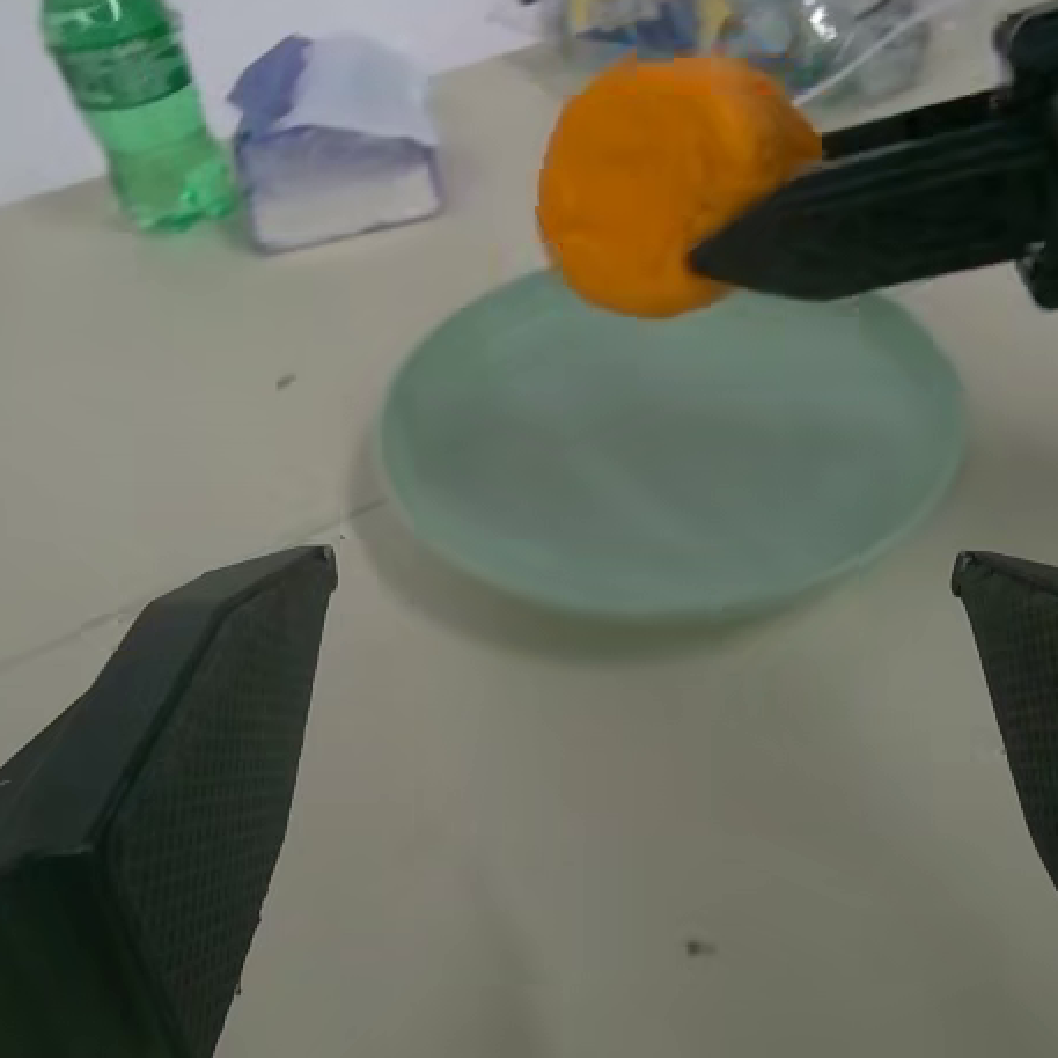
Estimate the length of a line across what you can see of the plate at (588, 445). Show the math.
Actual span ≈ 19.2 cm
Edges: (380, 431), (955, 471)
Span in pixels = sqrt((955 - 380)^2 + (471 - 431)^2) = 576 px
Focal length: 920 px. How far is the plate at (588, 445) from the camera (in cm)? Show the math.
Distance from the camera = focal length * actual span / span in pixels = 920 * 19.2 / 576 = 30.7 cm
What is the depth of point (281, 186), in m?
0.477
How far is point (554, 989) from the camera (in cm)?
20.0
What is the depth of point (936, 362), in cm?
32.2
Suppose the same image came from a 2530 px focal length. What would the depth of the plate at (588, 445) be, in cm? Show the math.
Distance from the camera = focal length * actual span / span in pixels = 2530 * 19.2 / 576 = 84.3 cm
